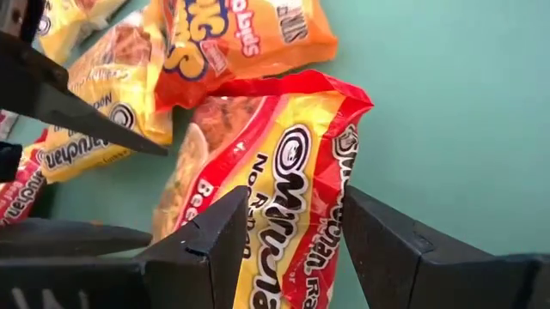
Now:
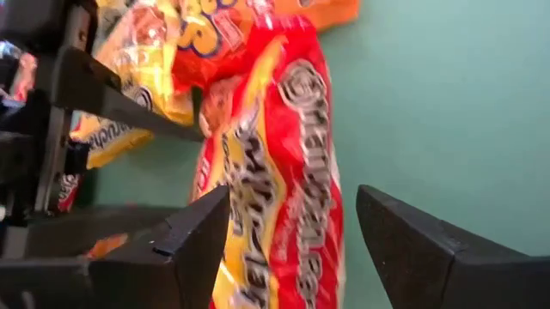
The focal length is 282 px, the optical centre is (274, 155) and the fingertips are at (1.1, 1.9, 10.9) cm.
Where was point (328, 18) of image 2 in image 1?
[308, 56]
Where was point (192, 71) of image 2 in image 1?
[176, 92]
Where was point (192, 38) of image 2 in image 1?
[179, 61]
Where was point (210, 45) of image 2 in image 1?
[196, 70]
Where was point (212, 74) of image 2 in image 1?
[196, 96]
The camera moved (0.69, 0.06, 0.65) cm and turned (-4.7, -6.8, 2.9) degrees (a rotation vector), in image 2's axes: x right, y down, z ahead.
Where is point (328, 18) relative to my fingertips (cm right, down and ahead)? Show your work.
Same point in image 1: (308, 56)
Lens distortion: small
Without the rotation = (308, 56) rotated by (4.7, 6.8, -2.9) degrees = (338, 24)
Shift in x = 338 - 328 = 10 px
Pixels from centre = 338 - 274 = 64 px
Depth = (focal length * move right - pixels from centre * move ahead) / shift = (282 * 0.69 - 64 * 0.65) / 10 = (194.58 - 41.6) / 10 = 152.98 / 10 = 15.3 cm
Right of the camera = (x - centre x) * depth / focal length = (328 - 274) * 15.3 / 282 = 2.9 cm
Down from the camera = (y - centre y) * depth / focal length = (18 - 155) * 15.3 / 282 = -7.4 cm
Offset = (right, down, depth) - fingertips = (2.9, -7.4, 15.3) - (1.1, 1.9, 10.9) = (1.8, -9.3, 4.4) cm
Would the fingertips close on that exact spot? no
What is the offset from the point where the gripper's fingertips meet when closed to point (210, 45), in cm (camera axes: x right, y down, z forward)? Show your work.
Same point in image 1: (196, 70)
Lens distortion: small
Without the rotation = (196, 70) rotated by (4.7, 6.8, -2.9) degrees = (225, 50)
Shift in x = 225 - 210 = 15 px
Pixels from centre = 225 - 274 = -49 px
Depth = (focal length * move right - pixels from centre * move ahead) / shift = (282 * 0.69 - (-49) * 0.65) / 15 = (194.58 - (-31.85)) / 15 = 226.43 / 15 = 15.1 cm
Right of the camera = (x - centre x) * depth / focal length = (210 - 274) * 15.1 / 282 = -3.4 cm
Down from the camera = (y - centre y) * depth / focal length = (45 - 155) * 15.1 / 282 = -5.9 cm
Offset = (right, down, depth) - fingertips = (-3.4, -5.9, 15.1) - (1.1, 1.9, 10.9) = (-4.5, -7.8, 4.2) cm
Would the fingertips close on that exact spot? no
